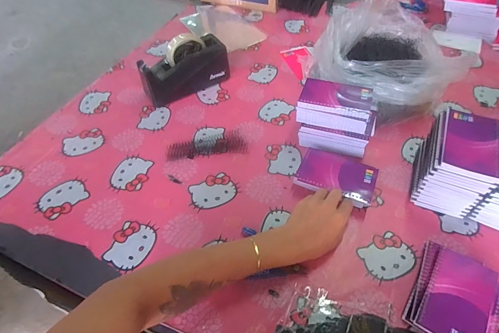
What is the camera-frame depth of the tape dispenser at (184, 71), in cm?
72.5
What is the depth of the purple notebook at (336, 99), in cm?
58.6
